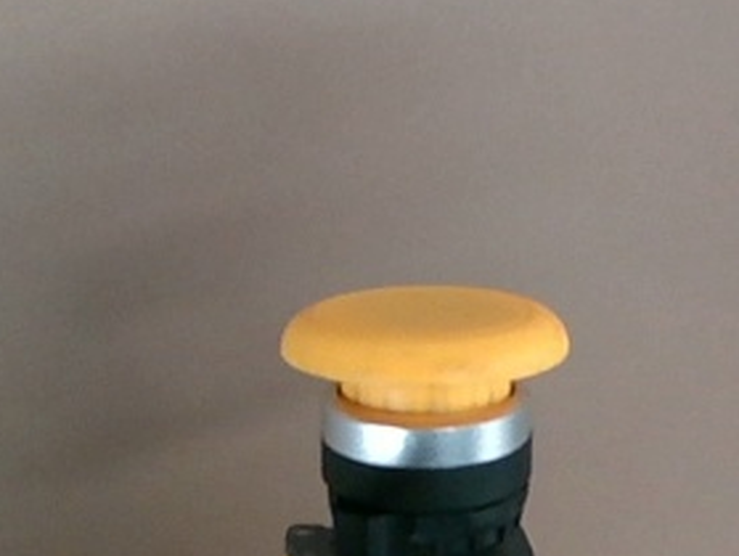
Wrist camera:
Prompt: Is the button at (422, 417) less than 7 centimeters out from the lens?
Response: No

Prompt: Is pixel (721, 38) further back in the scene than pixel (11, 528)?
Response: No

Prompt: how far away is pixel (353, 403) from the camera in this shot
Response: 12.9 centimeters

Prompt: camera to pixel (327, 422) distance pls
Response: 13.1 centimeters

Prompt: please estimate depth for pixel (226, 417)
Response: 42.9 centimeters

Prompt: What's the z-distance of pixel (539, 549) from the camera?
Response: 45.1 centimeters

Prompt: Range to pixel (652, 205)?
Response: 40.2 centimeters

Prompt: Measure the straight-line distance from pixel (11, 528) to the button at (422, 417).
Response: 36.5 centimeters

